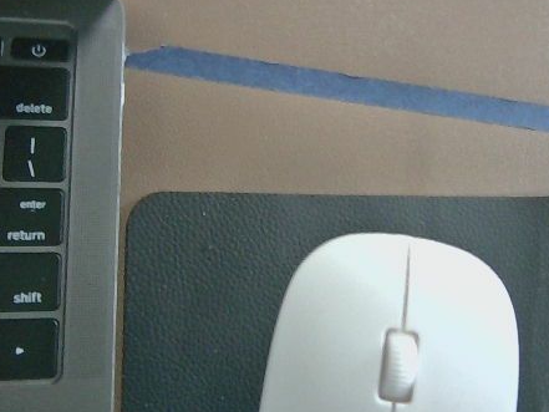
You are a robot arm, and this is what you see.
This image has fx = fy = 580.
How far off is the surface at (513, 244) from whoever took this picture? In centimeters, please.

19.7 centimeters

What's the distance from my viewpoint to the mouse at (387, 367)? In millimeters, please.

123 millimeters

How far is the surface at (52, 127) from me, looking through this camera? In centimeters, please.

17.9 centimeters

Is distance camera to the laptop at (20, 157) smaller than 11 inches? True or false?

true

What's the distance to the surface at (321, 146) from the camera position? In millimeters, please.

196 millimeters

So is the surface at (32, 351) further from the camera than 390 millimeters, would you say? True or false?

false

